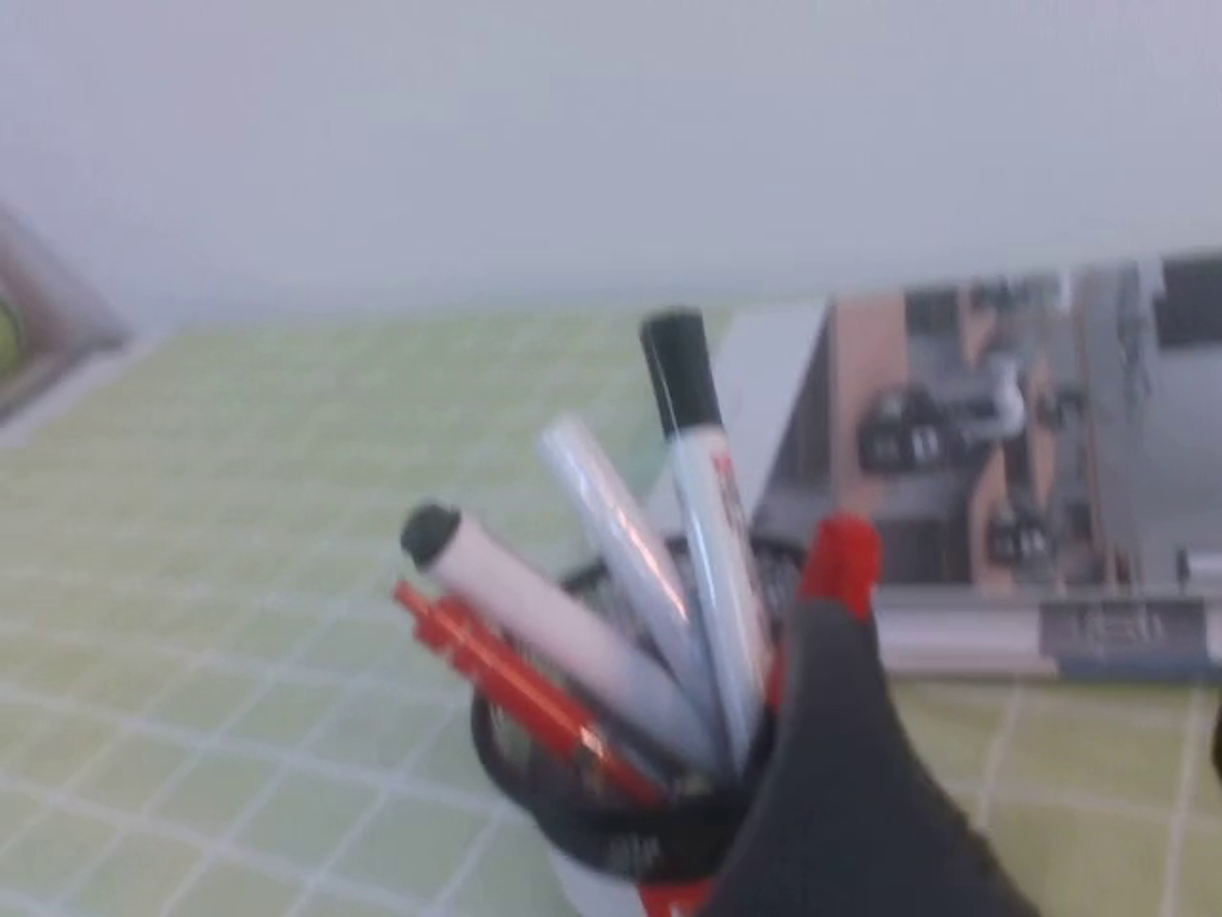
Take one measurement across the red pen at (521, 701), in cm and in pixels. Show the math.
Actual size: about 1.1 cm
Endpoints: (510, 715), (543, 676)
Apparent size = sqrt((543 - 510)^2 + (715 - 676)^2) = 51 px
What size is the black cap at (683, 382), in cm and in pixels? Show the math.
Actual size: about 2.8 cm
Endpoints: (667, 312), (694, 427)
Apparent size = sqrt((694 - 667)^2 + (427 - 312)^2) = 118 px
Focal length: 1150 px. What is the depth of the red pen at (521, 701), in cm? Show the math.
Depth = focal length * actual size / apparent size = 1150 * 1.1 / 51 = 24.8 cm
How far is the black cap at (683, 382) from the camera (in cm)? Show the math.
Depth = focal length * actual size / apparent size = 1150 * 2.8 / 118 = 27.3 cm
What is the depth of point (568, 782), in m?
0.241
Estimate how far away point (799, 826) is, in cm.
7.3
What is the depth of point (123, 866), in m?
0.400
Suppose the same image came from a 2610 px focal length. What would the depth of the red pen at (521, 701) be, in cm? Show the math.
Depth = focal length * actual size / apparent size = 2610 * 1.1 / 51 = 56.3 cm
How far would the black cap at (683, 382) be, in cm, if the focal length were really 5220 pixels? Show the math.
Depth = focal length * actual size / apparent size = 5220 * 2.8 / 118 = 123.9 cm
